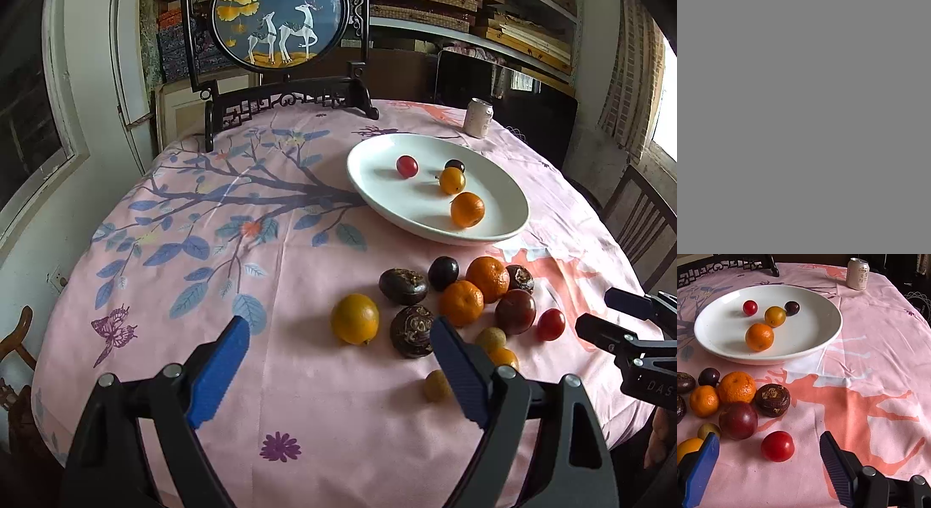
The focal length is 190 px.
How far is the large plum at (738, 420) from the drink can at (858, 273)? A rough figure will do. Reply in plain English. The distance is about 49 cm.
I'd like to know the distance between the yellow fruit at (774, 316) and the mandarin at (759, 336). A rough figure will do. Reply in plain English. I'd say 6 cm.
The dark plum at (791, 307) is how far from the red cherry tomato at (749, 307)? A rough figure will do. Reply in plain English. Best guess: 8 cm.
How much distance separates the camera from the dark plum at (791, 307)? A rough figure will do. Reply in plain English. 32 cm.
